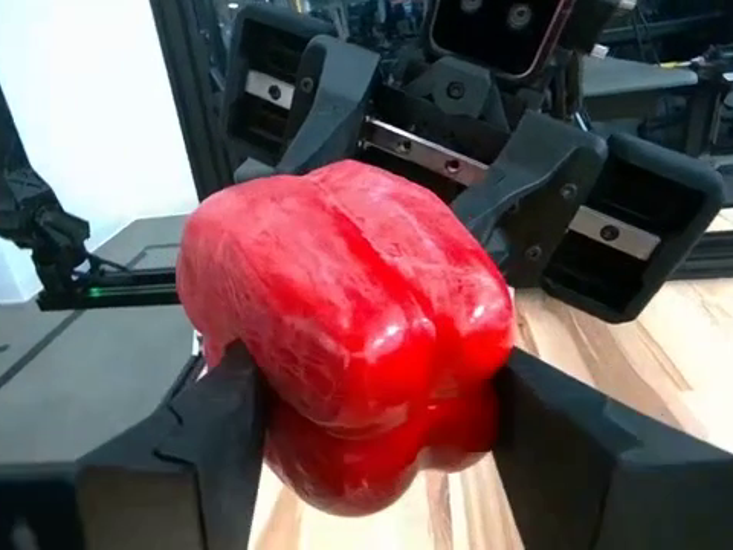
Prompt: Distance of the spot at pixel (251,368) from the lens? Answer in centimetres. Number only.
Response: 8.8

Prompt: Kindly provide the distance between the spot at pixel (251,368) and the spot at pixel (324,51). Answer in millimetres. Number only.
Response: 124

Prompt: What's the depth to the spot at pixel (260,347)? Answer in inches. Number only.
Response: 3.6

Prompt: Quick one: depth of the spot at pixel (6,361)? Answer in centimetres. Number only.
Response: 216.9

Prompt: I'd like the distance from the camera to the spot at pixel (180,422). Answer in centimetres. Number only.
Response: 6.6

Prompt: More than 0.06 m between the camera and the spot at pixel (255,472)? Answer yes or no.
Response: Yes

